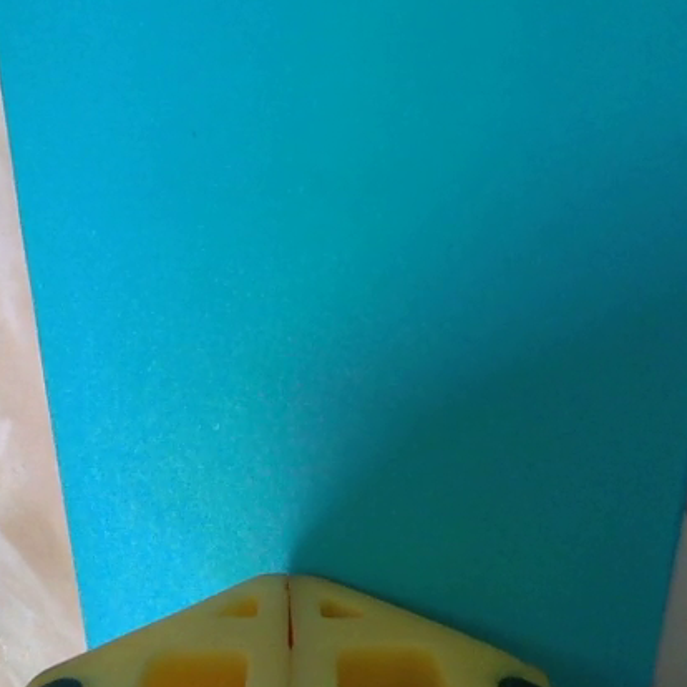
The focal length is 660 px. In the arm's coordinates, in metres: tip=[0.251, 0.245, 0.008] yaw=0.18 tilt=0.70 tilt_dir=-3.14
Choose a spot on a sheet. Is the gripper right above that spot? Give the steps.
Sheet: at (384, 291)
Spot straight below the gripper: (293, 606)
Error right in the image ≈ 0.013 m
Error up in the image ≈ 0.048 m
Image right, in the arm's axes = (cos(yaw), sin(yaw)) = (cos(0.18), sin(0.18)) = (0.984, 0.179)
Image up, in the arm's axes = (-sin(yaw), cos(yaw)) = (-0.179, 0.984)
Move = error right · image right + error up · image up = 0.013 · (0.984, 0.179) + 0.048 · (-0.179, 0.984) = (0.004, 0.050) m
Goal = tip + move = (0.251, 0.245) + (0.004, 0.050) = (0.255, 0.295) m
Distance to move = √(0.004² + 0.050²) = 0.050 m
Lined up (within 0.02 m)? 0.050 ≥ 0.02, so no
